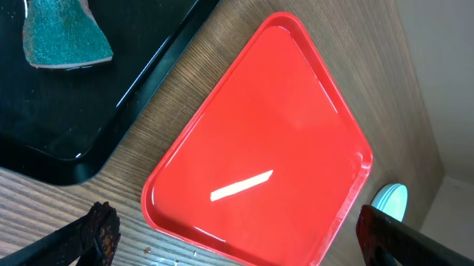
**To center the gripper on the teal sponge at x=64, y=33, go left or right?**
Left.

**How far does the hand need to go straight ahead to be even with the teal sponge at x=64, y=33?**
10.4cm.

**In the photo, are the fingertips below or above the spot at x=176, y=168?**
Below.

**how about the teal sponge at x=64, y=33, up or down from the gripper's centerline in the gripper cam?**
Up.

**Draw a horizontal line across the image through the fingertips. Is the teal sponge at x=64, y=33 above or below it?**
Above.

